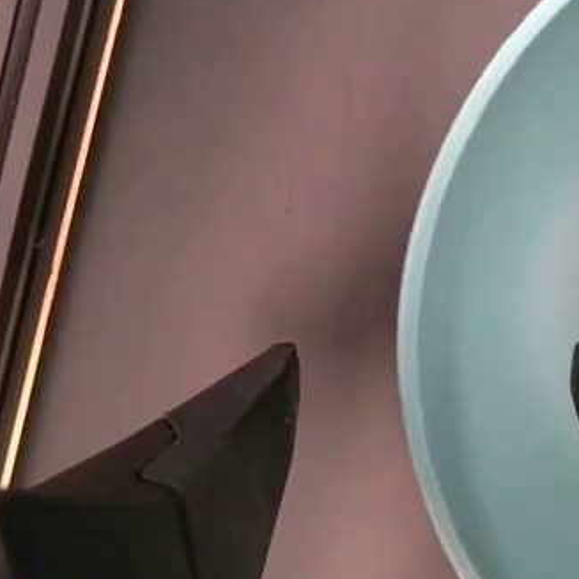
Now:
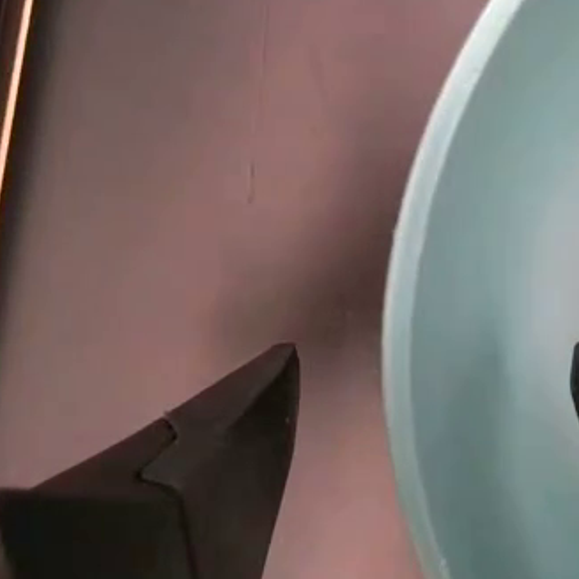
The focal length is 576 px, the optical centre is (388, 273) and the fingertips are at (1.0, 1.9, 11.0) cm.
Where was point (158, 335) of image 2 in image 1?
[202, 328]
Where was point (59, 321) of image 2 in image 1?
[118, 311]
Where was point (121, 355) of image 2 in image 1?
[169, 344]
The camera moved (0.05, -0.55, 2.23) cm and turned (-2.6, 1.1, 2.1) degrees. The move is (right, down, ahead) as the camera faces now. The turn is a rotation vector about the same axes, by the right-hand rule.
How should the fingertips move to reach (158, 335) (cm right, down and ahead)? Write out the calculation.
Same point in image 1: (202, 328)
Lens distortion: small
Corrected for the turn = (202, 328) rotated by (2.6, -1.1, -2.1) degrees = (192, 309)
Shift in x = 192 - 158 = 34 px
Pixels from centre = 192 - 388 = -196 px
Depth = (focal length · move right - pixels from centre · move ahead) / shift = (576 · 0.05 - (-196) · 2.23) / 34 = (28.8 - (-437.08)) / 34 = 465.88 / 34 = 13.7 cm
Right of the camera = (x - centre x) · depth / focal length = (158 - 388) · 13.7 / 576 = -5.5 cm
Down from the camera = (y - centre y) · depth / focal length = (335 - 273) · 13.7 / 576 = 1.5 cm
From the fingertips = (right, down, depth) - fingertips = (-5.5, 1.5, 13.7) - (1.0, 1.9, 11.0) = (-6.5, -0.4, 2.7) cm
Between the fingers? no
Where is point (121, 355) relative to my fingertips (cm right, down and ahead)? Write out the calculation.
Same point in image 1: (169, 344)
Lens distortion: small
Corrected for the turn = (169, 344) rotated by (2.6, -1.1, -2.1) degrees = (160, 326)
Shift in x = 160 - 121 = 39 px
Pixels from centre = 160 - 388 = -228 px
Depth = (focal length · move right - pixels from centre · move ahead) / shift = (576 · 0.05 - (-228) · 2.23) / 39 = (28.8 - (-508.44)) / 39 = 537.24 / 39 = 13.8 cm
Right of the camera = (x - centre x) · depth / focal length = (121 - 388) · 13.8 / 576 = -6.4 cm
Down from the camera = (y - centre y) · depth / focal length = (355 - 273) · 13.8 / 576 = 2.0 cm
From the fingertips = (right, down, depth) - fingertips = (-6.4, 2.0, 13.8) - (1.0, 1.9, 11.0) = (-7.4, 0.1, 2.8) cm
Between the fingers? no
